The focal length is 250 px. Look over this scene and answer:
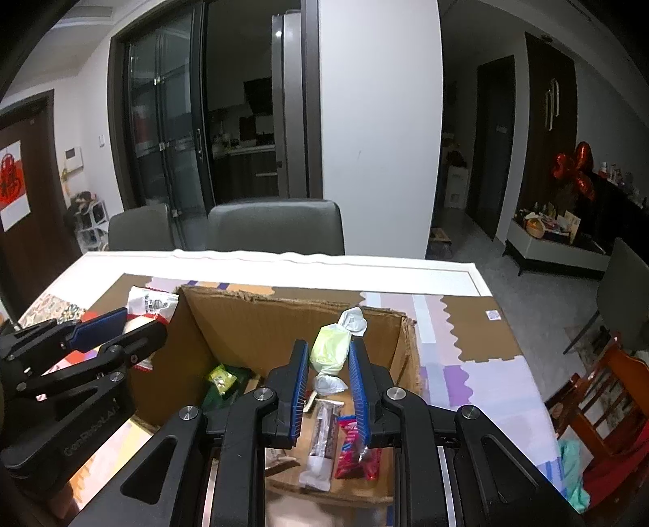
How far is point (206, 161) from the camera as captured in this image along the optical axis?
128.8 centimetres

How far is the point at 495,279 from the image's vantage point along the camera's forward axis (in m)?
1.716

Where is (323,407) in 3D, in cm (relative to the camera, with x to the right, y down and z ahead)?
(-0.6, 14.1, 25.1)

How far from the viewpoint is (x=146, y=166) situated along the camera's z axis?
133.9cm

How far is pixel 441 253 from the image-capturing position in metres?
1.628

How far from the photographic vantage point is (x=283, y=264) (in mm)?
561

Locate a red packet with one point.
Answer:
(353, 450)

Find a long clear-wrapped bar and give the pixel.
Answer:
[323, 442]

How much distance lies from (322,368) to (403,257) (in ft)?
4.526

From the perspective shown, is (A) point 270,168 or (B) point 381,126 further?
(A) point 270,168

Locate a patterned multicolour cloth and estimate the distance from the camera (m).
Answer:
(479, 365), 0.311 m

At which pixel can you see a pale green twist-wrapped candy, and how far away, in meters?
(331, 349), 0.125 meters

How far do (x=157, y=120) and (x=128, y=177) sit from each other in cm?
51.4

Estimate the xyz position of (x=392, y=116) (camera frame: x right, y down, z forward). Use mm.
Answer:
(303, -776, 978)

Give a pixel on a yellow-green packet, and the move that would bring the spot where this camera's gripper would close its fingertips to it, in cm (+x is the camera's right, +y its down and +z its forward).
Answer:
(222, 379), offset (-13.0, 8.6, 14.0)

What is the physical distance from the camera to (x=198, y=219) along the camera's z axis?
1.579m

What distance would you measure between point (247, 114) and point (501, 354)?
3898mm

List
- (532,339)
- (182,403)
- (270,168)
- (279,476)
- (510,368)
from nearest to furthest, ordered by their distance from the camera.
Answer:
(279,476) → (182,403) → (510,368) → (532,339) → (270,168)

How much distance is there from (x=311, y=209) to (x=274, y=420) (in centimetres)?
57.4

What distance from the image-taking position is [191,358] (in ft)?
0.826

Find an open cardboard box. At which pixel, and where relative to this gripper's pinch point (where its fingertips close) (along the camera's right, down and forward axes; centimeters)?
(264, 324), offset (-6.4, 0.8, 10.8)

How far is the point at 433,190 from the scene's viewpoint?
116.4cm
